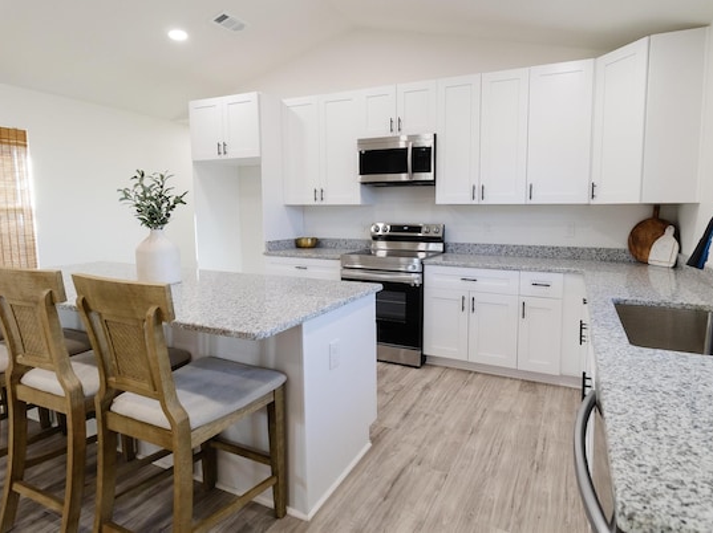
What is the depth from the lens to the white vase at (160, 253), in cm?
198.2
